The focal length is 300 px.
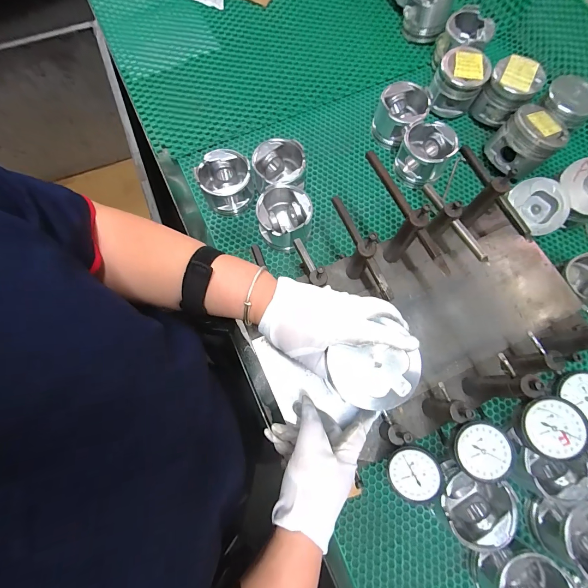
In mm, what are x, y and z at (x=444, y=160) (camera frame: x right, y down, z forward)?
(269, -238, 542)

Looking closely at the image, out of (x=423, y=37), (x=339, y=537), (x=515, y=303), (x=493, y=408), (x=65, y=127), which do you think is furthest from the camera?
(x=65, y=127)

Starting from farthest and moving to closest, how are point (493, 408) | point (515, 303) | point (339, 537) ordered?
point (339, 537) > point (515, 303) > point (493, 408)

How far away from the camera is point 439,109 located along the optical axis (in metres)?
0.652

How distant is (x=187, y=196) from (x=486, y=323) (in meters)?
0.571

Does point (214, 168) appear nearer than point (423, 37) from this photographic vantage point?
Yes

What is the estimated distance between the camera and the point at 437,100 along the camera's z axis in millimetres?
639

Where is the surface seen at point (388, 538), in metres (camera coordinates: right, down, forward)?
(0.141, 0.367, 0.456)

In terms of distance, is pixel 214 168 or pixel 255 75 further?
pixel 255 75

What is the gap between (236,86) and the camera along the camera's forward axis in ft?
2.311

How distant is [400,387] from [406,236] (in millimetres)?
180

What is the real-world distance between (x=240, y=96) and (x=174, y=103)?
152 mm

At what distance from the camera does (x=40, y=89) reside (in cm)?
98.2

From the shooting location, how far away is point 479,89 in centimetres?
60.0

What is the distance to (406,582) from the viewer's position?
44.1cm

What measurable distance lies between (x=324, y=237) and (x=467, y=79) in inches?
16.41

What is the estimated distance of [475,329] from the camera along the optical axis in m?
0.404

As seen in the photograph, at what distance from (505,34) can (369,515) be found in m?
1.097

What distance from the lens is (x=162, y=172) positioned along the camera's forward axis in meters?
0.645

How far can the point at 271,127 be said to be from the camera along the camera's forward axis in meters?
0.664

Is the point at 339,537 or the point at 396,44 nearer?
the point at 339,537

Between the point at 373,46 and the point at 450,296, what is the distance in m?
0.682

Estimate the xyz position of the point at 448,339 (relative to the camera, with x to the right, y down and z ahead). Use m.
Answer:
(0.203, 0.059, 0.400)
